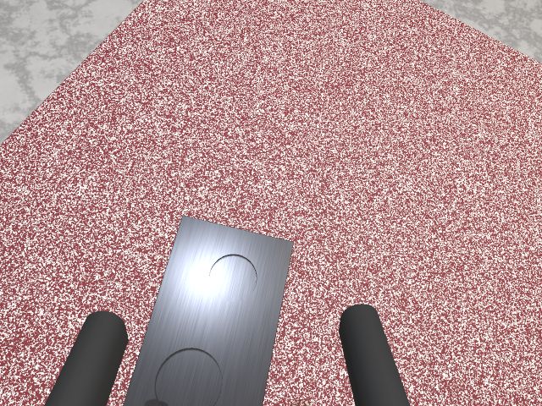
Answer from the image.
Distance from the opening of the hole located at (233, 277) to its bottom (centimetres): 0.4
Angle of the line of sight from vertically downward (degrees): 22
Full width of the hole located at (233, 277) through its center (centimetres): 3.6
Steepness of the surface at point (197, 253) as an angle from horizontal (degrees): 0
